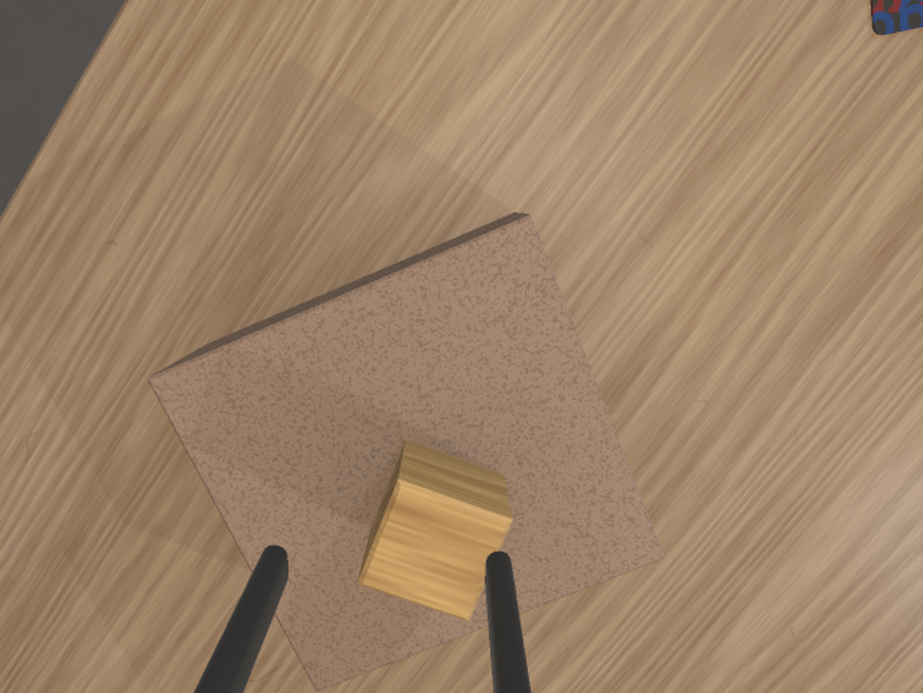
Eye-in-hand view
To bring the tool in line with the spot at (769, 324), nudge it right.
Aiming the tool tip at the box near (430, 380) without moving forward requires 0.7 centimeters right and 2.4 centimeters up.
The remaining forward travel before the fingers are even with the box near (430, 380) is 4.5 centimeters.
